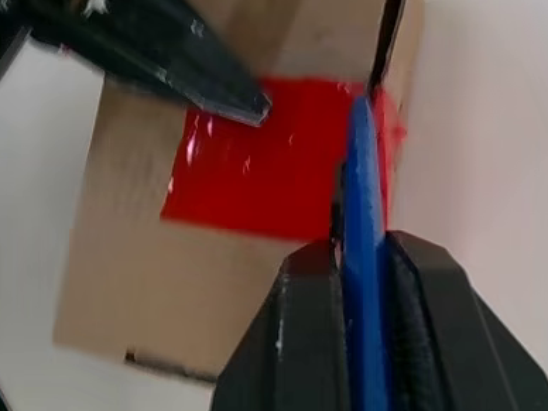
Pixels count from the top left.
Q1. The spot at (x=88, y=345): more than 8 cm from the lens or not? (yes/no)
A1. yes

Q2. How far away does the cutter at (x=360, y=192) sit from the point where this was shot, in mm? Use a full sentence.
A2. The estimated depth of the cutter at (x=360, y=192) from the camera is 92 mm.

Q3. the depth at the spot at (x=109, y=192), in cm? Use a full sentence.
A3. From the viewpoint of this photo, the spot at (x=109, y=192) is 16.6 cm away.

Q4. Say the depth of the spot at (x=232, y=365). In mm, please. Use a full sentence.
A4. The distance from the camera to the spot at (x=232, y=365) is 65 mm.

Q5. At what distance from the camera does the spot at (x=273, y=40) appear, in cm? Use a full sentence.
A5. The spot at (x=273, y=40) is at a depth of 15.5 cm.

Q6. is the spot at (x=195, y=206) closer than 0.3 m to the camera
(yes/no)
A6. yes

